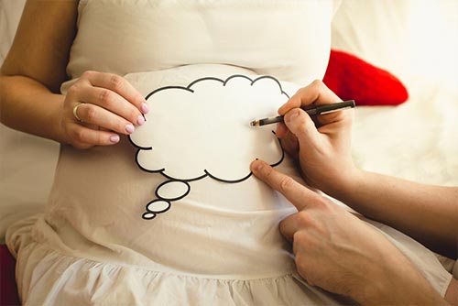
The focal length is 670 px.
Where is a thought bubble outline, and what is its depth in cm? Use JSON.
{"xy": [207, 173], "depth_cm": 93.4}
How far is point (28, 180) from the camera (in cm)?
124.3
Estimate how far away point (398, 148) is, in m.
1.343
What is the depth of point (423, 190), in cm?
98.5
